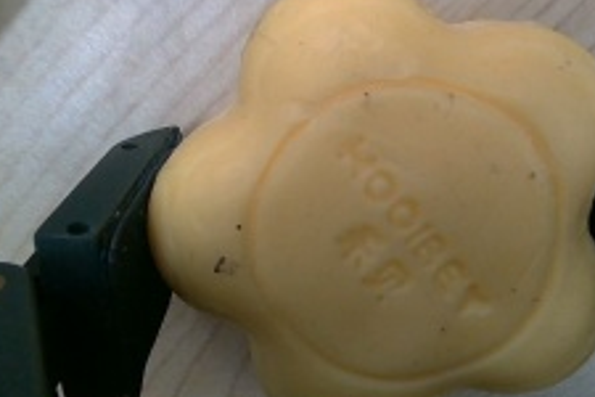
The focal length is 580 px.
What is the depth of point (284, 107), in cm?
6.9
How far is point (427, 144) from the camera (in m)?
0.066
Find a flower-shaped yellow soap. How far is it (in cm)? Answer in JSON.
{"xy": [368, 207], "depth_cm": 6.8}
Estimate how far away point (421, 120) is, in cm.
6.6
